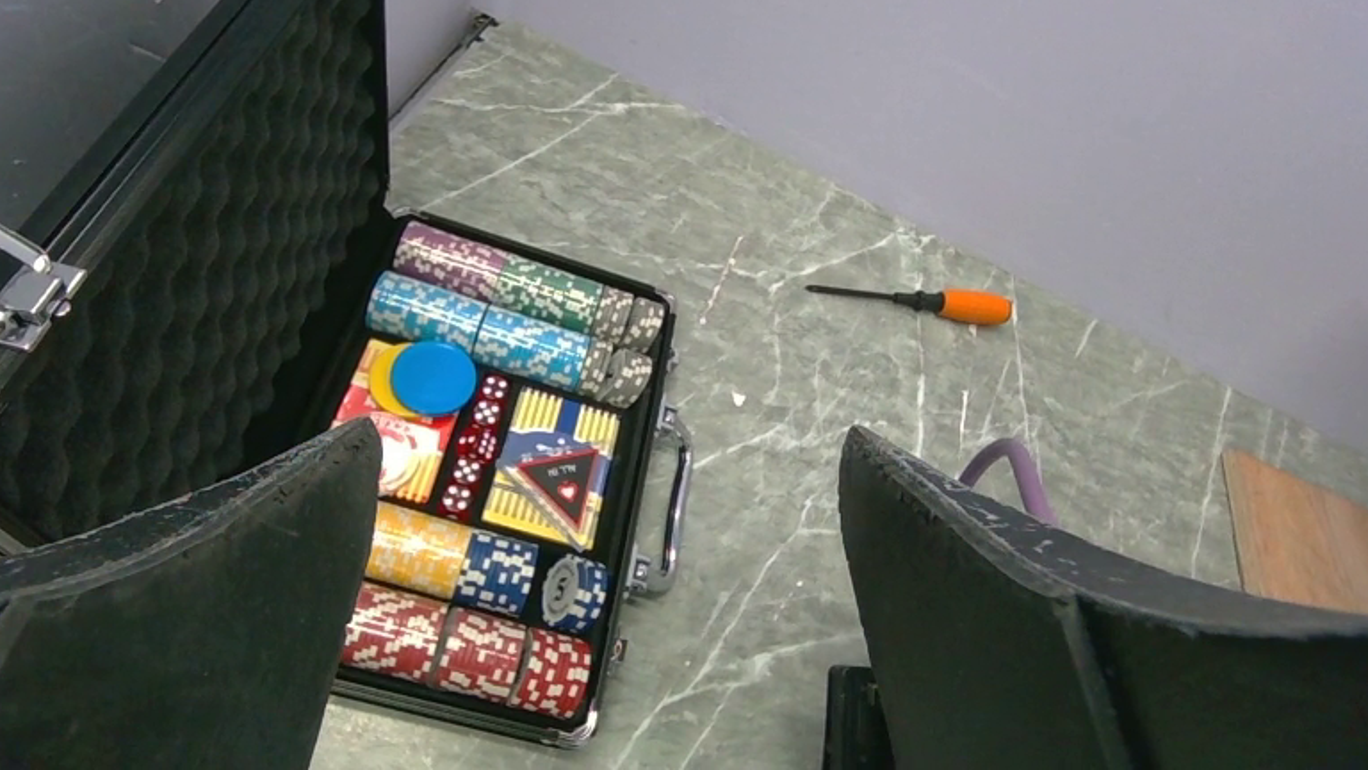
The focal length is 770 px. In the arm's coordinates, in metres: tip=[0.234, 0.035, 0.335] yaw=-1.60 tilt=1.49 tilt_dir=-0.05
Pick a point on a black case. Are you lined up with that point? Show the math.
Black case: pixel (146, 368)
Where the gripper would land if lowered straight down: (449, 698)
Gap right in the image ≈ -0.138 m
Gap up in the image ≈ 0.082 m
Image right, in the arm's axes = (cos(yaw), sin(yaw)) = (cos(-1.60), sin(-1.60)) = (-0.029, -1.000)
Image up, in the arm's axes = (-sin(yaw), cos(yaw)) = (1.000, -0.029)
Move = gap right × image right + gap up × image up = -0.138 × (-0.029, -1.000) + 0.082 × (1.000, -0.029) = (0.086, 0.136) m
Target = tip + move = (0.234, 0.035) + (0.086, 0.136) = (0.320, 0.171) m
Length of the move = √(0.086² + 0.136²) = 0.161 m
Lined up (within 0.02 m)? 0.161 ≥ 0.02, so no
